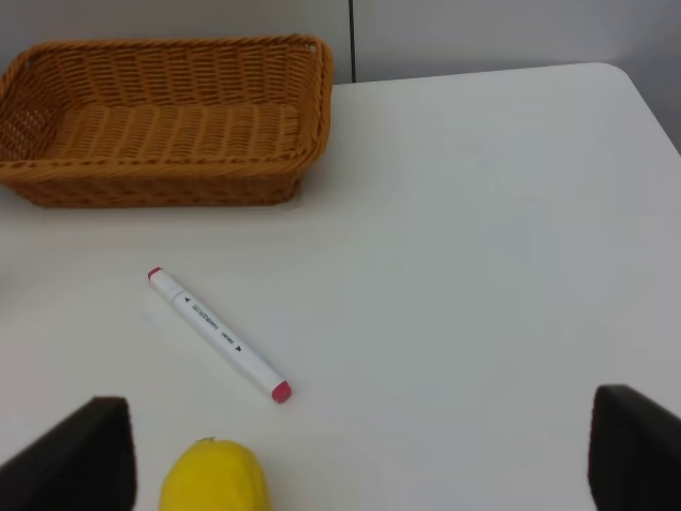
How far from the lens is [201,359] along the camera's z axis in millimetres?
443

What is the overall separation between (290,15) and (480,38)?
0.624ft

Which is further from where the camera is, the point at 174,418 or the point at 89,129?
the point at 89,129

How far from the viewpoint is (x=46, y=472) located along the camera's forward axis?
9.0cm

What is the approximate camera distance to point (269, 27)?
0.637 meters

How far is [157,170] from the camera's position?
1.564ft

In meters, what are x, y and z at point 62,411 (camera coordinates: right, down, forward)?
(-0.180, 0.101, 0.423)

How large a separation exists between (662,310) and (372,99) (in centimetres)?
32.6

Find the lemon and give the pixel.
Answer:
(215, 479)

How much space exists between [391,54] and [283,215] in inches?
9.34

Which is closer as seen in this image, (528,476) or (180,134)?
(528,476)

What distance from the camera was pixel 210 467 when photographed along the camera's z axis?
1.120 ft

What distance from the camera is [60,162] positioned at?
1.600ft

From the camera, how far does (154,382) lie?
0.433 metres

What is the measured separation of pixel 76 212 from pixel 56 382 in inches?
6.54

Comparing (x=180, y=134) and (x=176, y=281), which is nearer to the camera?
(x=176, y=281)

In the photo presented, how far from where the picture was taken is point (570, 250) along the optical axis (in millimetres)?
492

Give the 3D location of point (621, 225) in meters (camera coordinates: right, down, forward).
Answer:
(0.218, -0.023, 0.506)
